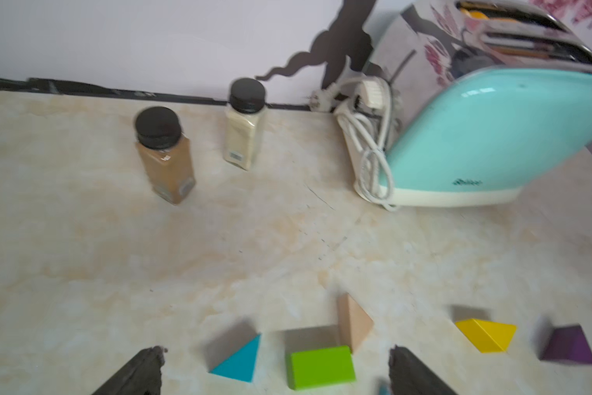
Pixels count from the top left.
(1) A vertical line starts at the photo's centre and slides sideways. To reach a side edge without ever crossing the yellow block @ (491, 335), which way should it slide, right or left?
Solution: left
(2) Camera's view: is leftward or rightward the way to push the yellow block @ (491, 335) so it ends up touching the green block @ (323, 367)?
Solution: leftward
